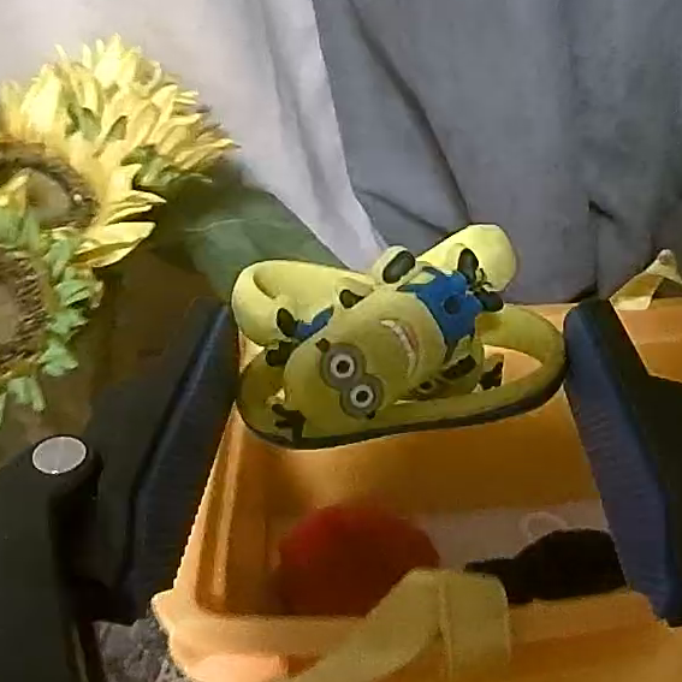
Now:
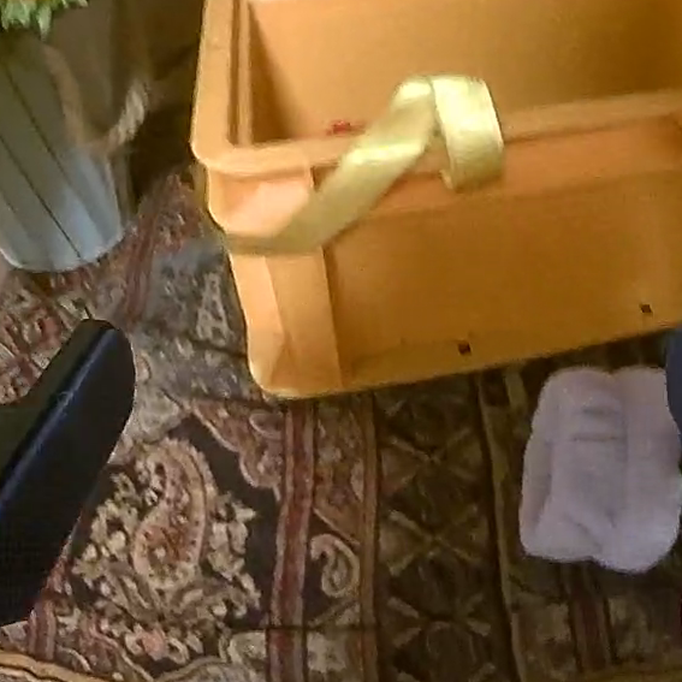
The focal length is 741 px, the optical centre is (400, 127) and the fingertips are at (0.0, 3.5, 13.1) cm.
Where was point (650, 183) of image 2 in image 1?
[669, 642]
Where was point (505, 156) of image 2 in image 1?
[513, 658]
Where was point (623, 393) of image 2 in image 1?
out of view
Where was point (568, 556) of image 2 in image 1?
out of view
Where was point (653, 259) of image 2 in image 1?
out of view
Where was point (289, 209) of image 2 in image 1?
[260, 676]
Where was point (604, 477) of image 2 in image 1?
out of view
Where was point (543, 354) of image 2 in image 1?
out of view
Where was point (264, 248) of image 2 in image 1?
out of view
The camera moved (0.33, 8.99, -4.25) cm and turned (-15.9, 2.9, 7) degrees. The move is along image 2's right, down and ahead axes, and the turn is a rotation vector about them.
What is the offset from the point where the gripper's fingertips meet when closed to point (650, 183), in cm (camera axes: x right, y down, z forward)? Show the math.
In image 1: (669, 642)
Lens distortion: too large to triangulate
Depth by eye ≈ 30.4 cm
Right of the camera ≈ 10.7 cm
Down from the camera ≈ 2.4 cm
Offset = (right, down, depth) − fingertips = (10.7, 2.4, 30.4) − (0.0, 3.5, 13.1) = (10.7, -1.1, 17.3) cm
Is that point where the fingertips would close? no
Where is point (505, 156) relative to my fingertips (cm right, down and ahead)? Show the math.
In image 1: (513, 658)
Lens distortion: too large to triangulate
Depth by eye ≈ 27.4 cm
Right of the camera = (x − centre x) × depth ÷ focal length = (505 − 400) × 27.4 ÷ 741 = 3.9 cm
Down from the camera = (y − centre y) × depth ÷ focal length = (156 − 127) × 27.4 ÷ 741 = 1.1 cm
Offset = (right, down, depth) − fingertips = (3.9, 1.1, 27.4) − (0.0, 3.5, 13.1) = (3.9, -2.4, 14.3) cm
Is that point where the fingertips would close? no
